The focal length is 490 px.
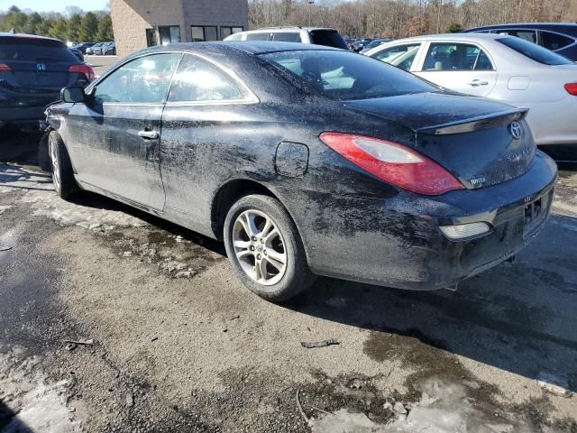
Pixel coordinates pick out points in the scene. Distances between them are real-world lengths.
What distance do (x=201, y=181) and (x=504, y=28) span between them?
772 centimetres

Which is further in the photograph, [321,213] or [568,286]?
[568,286]

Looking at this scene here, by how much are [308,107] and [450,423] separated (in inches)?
68.6

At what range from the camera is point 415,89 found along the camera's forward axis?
11.0 feet

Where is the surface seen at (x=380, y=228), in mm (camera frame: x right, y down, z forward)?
(463, 61, 2451)

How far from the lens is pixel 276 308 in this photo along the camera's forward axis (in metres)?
3.12

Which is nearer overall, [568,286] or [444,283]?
[444,283]

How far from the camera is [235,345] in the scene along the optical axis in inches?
107

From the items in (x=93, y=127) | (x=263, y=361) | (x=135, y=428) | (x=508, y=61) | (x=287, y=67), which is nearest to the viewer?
(x=135, y=428)

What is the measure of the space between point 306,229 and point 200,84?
139 cm

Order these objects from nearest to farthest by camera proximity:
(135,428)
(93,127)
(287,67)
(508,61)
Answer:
1. (135,428)
2. (287,67)
3. (93,127)
4. (508,61)

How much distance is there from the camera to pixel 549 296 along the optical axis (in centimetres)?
317

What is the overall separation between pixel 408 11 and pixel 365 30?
25.0 feet

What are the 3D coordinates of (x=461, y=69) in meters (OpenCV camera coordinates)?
(2.25, -1.91, 6.38)

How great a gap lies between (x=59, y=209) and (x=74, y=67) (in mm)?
3622

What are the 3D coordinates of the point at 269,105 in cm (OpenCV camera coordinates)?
(-12, -66, 291)

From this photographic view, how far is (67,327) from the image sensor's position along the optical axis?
2.91 metres

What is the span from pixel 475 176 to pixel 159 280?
7.28 feet

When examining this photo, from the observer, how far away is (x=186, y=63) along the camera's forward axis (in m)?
3.55

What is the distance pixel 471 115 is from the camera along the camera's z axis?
2664mm

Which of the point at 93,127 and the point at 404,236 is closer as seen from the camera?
the point at 404,236

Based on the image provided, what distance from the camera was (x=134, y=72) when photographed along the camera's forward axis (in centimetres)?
407

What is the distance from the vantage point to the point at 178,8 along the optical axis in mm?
29844
